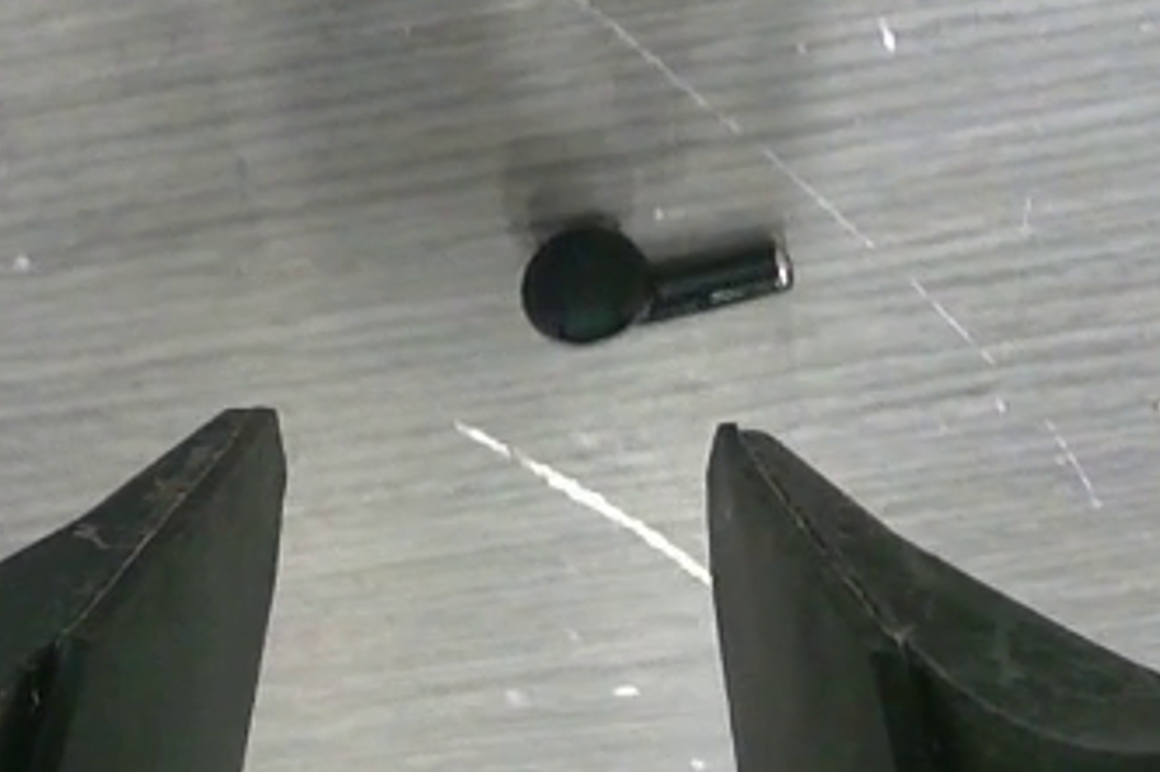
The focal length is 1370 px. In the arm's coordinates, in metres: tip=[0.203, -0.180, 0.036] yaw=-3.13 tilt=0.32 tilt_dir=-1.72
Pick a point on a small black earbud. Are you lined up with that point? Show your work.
Small black earbud: pixel (595, 284)
Where the gripper would land: (478, 314)
Gap right in the image ~ 0.013 m
Gap up in the image ~ 0.009 m
Image right, in the arm's axes = (cos(yaw), sin(yaw)) = (cos(-3.13), sin(-3.13)) = (-1.000, -0.012)
Image up, in the arm's axes = (-sin(yaw), cos(yaw)) = (0.012, -1.000)
Move = gap right * image right + gap up * image up = 0.013 * (-1.000, -0.012) + 0.009 * (0.012, -1.000) = (-0.013, -0.009) m
Target = tip + move = (0.203, -0.180) + (-0.013, -0.009) = (0.190, -0.189) m
Distance to move = sqrt((-0.013)**2 + (-0.009)**2) = 0.016 m
Lined up (within 0.02 m)? 0.016 < 0.02, so yes
